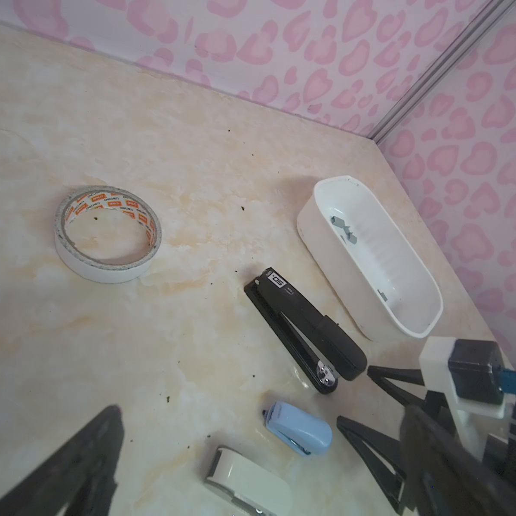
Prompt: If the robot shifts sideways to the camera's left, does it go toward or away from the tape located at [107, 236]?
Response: toward

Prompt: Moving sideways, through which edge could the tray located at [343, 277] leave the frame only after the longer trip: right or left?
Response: left

